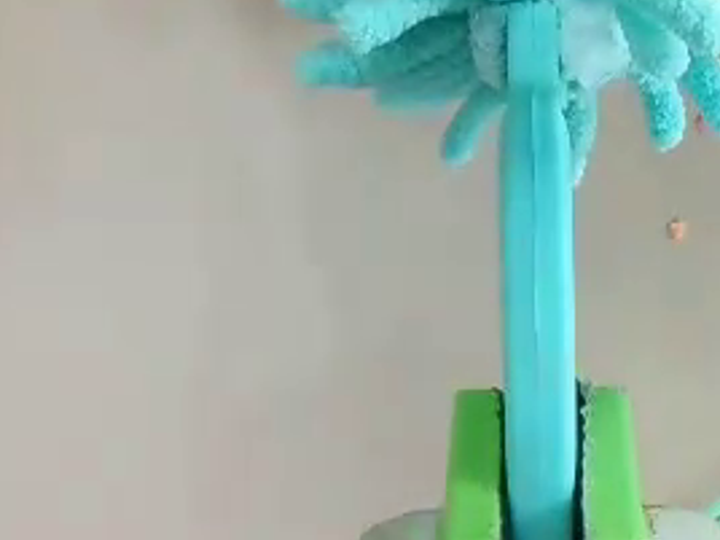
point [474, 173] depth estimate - 60 cm
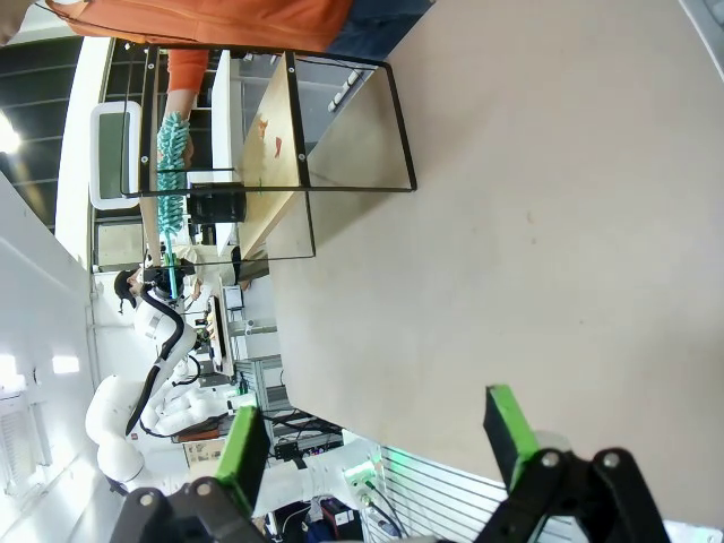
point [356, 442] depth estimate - 106 cm
